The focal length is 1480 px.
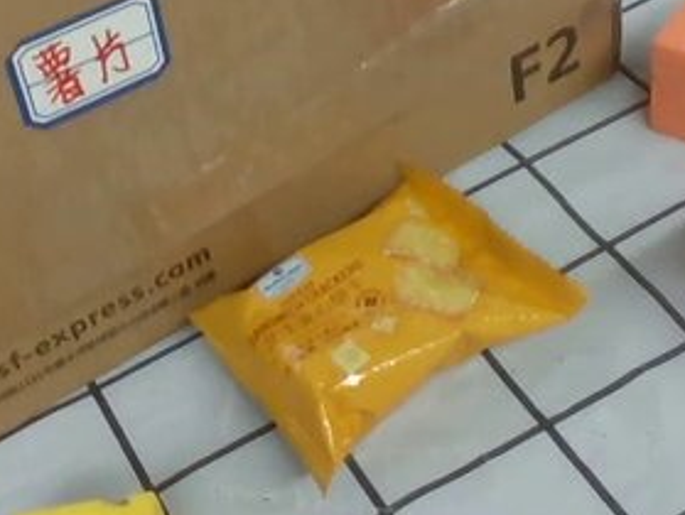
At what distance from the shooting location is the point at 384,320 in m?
0.38

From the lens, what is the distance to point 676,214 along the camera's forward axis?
42.0cm

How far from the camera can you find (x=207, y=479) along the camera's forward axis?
0.39 meters

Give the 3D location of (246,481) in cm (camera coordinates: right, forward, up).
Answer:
(-2.5, 38.3, -5.8)

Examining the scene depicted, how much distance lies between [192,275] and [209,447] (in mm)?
47

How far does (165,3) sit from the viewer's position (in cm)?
33.3

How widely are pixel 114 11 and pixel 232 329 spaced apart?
0.10m

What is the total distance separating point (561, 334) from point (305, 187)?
79mm

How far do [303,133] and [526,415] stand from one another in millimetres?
93

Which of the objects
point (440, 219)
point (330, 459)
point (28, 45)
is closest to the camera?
point (28, 45)

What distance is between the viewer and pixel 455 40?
1.314ft

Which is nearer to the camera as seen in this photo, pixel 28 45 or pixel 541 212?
pixel 28 45

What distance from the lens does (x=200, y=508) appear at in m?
0.38

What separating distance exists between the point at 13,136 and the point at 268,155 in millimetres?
77

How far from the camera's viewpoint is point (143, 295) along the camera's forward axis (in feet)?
1.30

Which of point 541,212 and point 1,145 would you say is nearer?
point 1,145

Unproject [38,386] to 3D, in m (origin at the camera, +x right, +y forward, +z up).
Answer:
(-0.082, 0.397, -0.035)

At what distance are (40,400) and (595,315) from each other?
15.1cm

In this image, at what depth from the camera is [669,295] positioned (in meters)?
0.40

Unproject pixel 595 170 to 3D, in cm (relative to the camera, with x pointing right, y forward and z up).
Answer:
(7.4, 43.4, 2.6)

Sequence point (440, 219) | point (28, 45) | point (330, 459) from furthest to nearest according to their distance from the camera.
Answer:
point (440, 219) → point (330, 459) → point (28, 45)

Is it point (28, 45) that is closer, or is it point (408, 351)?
point (28, 45)

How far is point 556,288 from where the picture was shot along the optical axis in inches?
15.22
